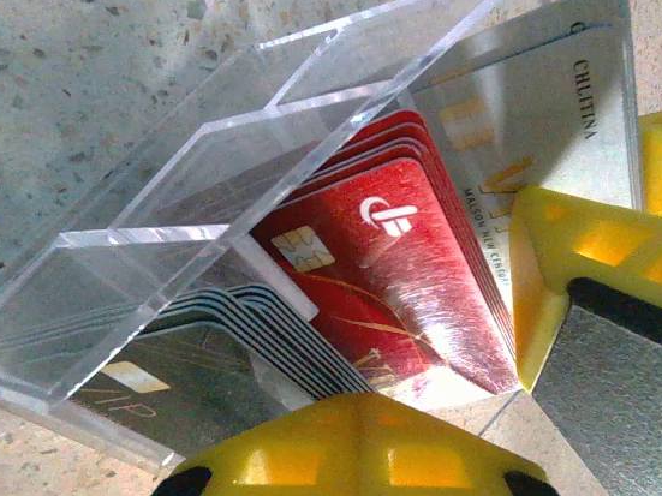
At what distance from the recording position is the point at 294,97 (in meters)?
0.087

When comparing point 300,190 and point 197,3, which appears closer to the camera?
point 300,190

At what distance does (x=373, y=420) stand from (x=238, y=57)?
3.48 inches

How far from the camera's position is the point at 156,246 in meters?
0.074

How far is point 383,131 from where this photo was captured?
2.90 inches

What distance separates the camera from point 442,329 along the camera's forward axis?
0.348ft

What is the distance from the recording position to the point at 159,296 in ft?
0.218

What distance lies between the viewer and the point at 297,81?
3.59 inches

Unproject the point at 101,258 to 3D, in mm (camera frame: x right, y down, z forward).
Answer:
(-39, 2, 81)

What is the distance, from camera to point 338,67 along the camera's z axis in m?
0.086

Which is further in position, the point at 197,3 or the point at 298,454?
the point at 197,3

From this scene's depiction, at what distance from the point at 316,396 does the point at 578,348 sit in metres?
0.047

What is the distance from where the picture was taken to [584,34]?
0.075m

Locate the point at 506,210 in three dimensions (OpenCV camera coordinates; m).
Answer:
(0.040, -0.008, 0.104)

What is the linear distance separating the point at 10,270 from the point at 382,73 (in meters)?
0.082

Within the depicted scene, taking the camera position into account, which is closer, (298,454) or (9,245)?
(298,454)

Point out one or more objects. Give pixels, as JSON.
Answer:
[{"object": "clear acrylic card rack", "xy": [206, 163]}]
